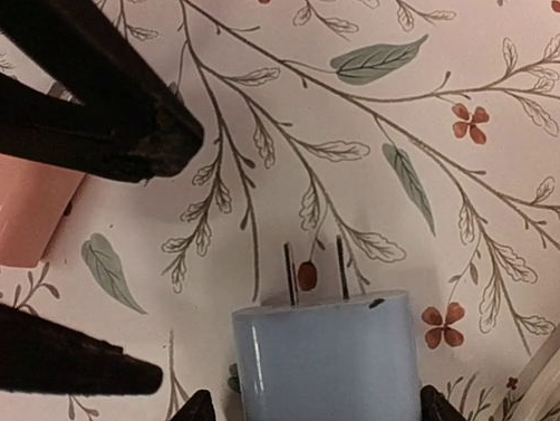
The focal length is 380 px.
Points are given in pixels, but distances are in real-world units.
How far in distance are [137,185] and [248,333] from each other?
65mm

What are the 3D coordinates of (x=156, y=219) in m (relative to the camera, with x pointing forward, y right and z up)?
(0.115, -0.038, -0.003)

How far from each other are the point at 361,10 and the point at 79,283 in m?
0.134

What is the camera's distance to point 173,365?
4.19 inches

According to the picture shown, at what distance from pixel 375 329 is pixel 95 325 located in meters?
0.090

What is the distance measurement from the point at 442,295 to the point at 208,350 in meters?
0.070

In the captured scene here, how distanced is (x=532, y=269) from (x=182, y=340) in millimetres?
108

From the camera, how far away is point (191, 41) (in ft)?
0.409

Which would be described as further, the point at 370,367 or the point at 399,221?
the point at 399,221

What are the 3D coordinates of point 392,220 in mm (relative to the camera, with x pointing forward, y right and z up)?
(105, 32, -3)

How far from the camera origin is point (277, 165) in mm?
112

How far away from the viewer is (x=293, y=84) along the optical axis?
0.381ft

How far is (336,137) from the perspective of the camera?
111 mm

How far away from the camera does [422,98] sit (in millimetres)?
110

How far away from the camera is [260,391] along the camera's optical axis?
0.248 ft

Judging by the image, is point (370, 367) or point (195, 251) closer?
point (370, 367)

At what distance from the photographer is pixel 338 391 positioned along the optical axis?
73mm

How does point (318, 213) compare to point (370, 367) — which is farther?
point (318, 213)

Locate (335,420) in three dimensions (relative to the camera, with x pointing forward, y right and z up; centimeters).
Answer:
(7.2, 1.1, -4.5)

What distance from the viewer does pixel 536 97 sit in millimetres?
105

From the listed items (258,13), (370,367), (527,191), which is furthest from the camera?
(258,13)

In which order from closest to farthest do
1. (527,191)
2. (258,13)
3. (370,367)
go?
(370,367)
(527,191)
(258,13)

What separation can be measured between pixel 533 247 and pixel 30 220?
6.12 inches
